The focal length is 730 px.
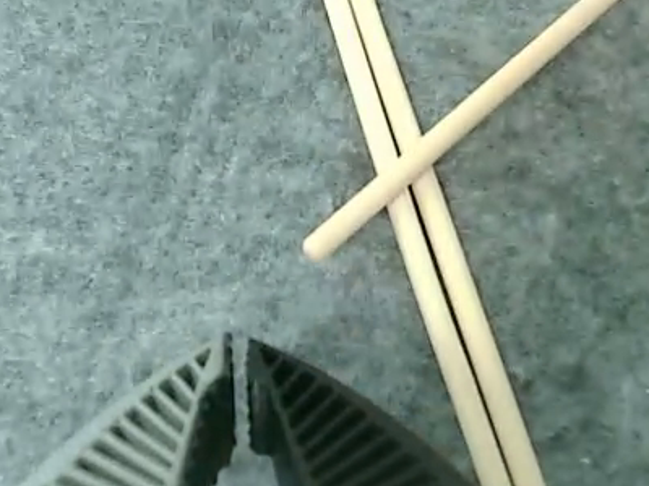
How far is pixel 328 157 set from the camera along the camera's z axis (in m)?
0.16

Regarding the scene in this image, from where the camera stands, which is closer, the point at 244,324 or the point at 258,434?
the point at 258,434

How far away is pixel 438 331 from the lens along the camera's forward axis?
0.497ft

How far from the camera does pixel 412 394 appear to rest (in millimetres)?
151

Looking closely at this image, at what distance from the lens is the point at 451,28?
0.568 feet

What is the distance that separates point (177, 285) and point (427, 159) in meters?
0.06

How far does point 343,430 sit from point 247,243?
0.201ft

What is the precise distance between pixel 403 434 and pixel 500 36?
107 millimetres

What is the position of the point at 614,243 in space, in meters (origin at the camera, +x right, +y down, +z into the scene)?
(0.063, 0.000, 0.162)

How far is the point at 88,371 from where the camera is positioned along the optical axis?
14.9 centimetres

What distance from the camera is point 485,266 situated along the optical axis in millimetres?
159

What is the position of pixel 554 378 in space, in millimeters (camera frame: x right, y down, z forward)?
(47, 28, 154)

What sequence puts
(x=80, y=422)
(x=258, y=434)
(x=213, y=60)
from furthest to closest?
(x=213, y=60) > (x=80, y=422) > (x=258, y=434)

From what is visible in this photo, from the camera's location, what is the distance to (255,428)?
0.12 metres

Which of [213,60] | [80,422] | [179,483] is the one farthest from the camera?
[213,60]

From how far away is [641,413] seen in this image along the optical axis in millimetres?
153

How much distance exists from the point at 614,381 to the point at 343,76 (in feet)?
0.29

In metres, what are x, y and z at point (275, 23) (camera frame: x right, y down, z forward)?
(-0.012, -0.051, 0.171)

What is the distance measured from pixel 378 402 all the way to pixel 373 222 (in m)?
0.04

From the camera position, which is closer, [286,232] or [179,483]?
[179,483]

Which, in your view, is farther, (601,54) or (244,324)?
(601,54)

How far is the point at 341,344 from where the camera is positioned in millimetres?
152

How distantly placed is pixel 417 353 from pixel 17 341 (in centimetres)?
8.3
